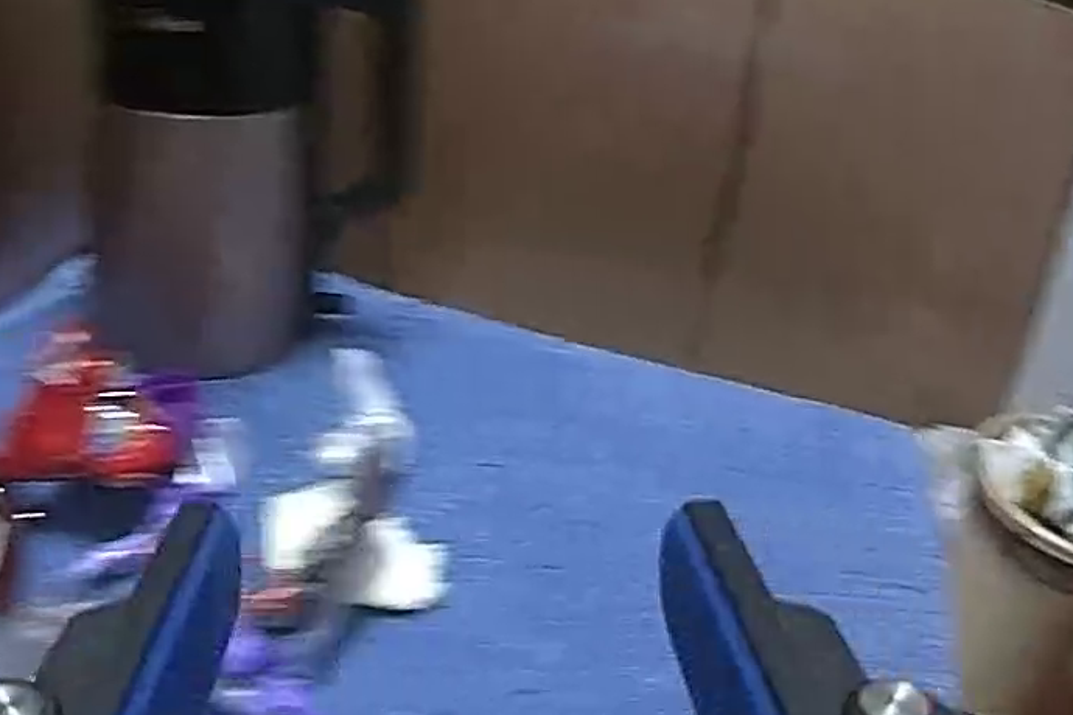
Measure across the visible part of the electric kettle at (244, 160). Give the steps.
Physical size: about 19.4 cm
Endpoints: (89, 160), (414, 160)
Size in pixels = 414 - 89 = 325 px
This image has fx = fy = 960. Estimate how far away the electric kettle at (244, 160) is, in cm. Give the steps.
Distance = focal length * physical size / size in pixels = 960 * 19.4 / 325 = 57.3 cm
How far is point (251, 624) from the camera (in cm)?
35.2
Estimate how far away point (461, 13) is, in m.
1.221
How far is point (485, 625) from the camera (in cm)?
40.3
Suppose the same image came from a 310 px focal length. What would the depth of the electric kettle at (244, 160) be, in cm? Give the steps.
Distance = focal length * physical size / size in pixels = 310 * 19.4 / 325 = 18.5 cm
